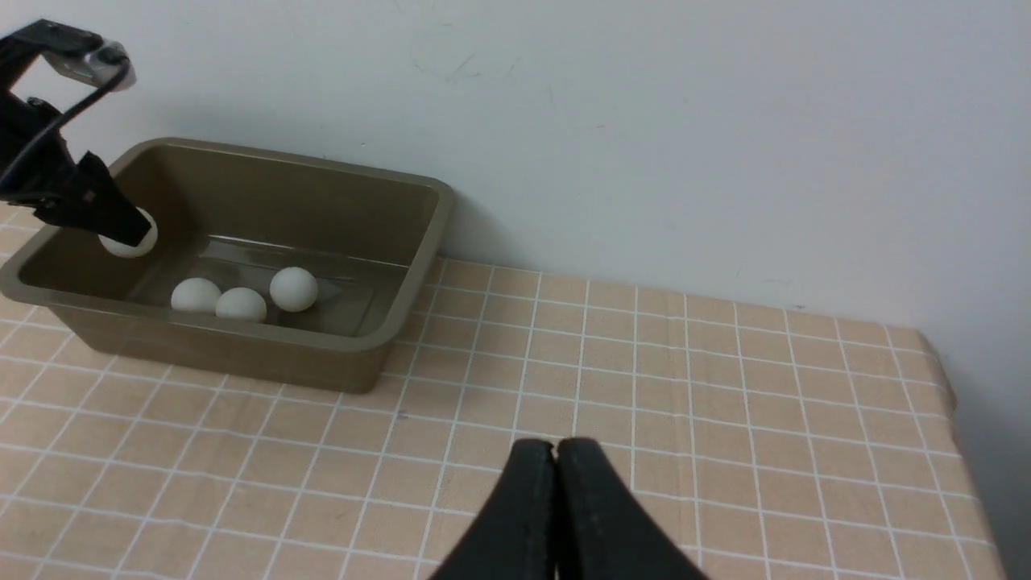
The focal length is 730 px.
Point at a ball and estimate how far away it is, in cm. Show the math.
Location: (295, 287)
Opposite edges: (270, 289), (317, 289)
Size in the image = 317 - 270 = 47 px
Real size ~ 3.9 cm
Depth = focal length * real size / size in the image = 730 * 3.9 / 47 = 60.6 cm
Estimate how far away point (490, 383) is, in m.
0.614
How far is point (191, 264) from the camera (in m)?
0.696
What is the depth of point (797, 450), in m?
0.585
